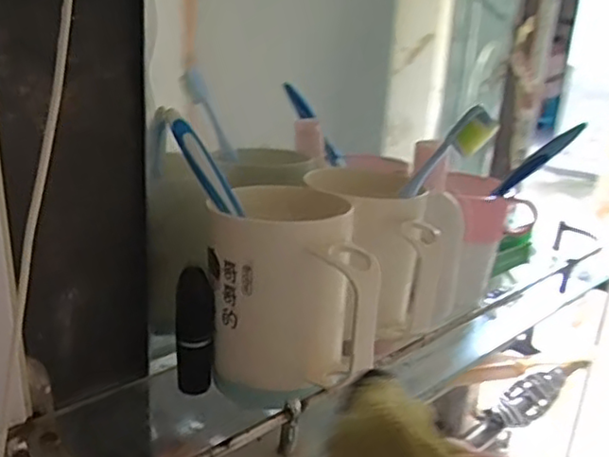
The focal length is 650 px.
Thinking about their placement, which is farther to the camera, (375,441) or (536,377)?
(536,377)

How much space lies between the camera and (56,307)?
1.123ft

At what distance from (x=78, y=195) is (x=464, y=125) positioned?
0.692 ft

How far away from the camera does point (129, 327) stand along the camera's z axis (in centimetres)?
37.7

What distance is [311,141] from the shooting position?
0.529 m

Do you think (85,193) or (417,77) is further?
(417,77)

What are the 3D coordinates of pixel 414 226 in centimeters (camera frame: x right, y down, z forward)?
(6.8, -0.1, 40.6)

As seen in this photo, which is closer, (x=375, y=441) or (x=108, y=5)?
(x=375, y=441)

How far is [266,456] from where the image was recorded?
323 mm

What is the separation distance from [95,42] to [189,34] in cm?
183.8

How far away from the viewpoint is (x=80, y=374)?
362 millimetres

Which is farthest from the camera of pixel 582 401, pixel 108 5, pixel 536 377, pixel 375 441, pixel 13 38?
pixel 582 401

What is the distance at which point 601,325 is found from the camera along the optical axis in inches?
48.73

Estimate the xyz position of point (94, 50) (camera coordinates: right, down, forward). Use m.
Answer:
(-0.106, -0.089, 0.336)

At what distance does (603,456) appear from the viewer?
125.3cm

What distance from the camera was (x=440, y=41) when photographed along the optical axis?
4.250 ft

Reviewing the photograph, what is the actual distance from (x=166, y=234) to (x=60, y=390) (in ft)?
0.365

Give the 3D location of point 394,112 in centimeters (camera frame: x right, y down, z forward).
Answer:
(18.6, -23.8, 138.3)

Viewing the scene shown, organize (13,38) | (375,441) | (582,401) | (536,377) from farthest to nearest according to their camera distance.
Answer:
(582,401)
(536,377)
(13,38)
(375,441)

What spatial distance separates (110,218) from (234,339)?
0.096 meters

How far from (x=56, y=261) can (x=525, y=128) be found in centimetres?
55.4

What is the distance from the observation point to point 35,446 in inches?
12.25

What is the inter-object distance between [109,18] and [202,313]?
159 millimetres
